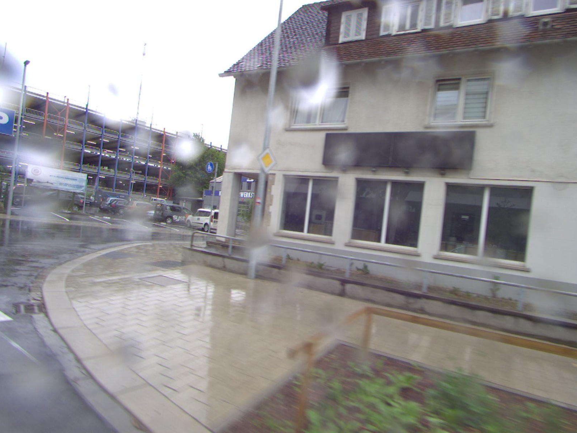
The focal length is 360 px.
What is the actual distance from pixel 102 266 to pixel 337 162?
7139 mm

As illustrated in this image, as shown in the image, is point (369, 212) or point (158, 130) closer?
point (369, 212)

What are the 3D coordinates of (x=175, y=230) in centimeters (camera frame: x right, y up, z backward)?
(-852, -105, -2740)

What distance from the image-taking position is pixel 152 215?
34.1 m

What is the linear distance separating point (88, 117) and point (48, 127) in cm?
593

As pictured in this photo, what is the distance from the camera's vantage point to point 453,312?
5.93m

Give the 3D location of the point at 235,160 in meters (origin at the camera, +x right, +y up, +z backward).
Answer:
(-2.02, 2.05, -13.76)

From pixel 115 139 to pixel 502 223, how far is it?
210 ft

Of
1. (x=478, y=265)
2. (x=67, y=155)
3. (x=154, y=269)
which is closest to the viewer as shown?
(x=154, y=269)

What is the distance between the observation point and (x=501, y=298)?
8.98 m

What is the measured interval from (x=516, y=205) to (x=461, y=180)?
150 cm

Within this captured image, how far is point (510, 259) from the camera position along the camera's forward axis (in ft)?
29.9

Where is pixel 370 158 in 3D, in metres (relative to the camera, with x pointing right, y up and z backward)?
(2.54, 1.70, -10.87)

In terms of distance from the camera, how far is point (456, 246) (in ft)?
36.9

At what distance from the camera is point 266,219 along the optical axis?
12.8 metres

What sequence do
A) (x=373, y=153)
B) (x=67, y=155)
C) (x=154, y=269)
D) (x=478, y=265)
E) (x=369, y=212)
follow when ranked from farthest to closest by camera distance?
(x=67, y=155)
(x=369, y=212)
(x=373, y=153)
(x=478, y=265)
(x=154, y=269)

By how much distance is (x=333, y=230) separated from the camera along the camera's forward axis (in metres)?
12.4

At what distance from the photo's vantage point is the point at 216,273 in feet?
27.0

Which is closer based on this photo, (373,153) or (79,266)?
(79,266)

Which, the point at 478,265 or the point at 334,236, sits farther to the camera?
the point at 334,236

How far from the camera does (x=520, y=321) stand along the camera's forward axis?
17.8 ft

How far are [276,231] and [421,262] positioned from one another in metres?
5.04

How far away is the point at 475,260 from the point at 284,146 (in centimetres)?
709
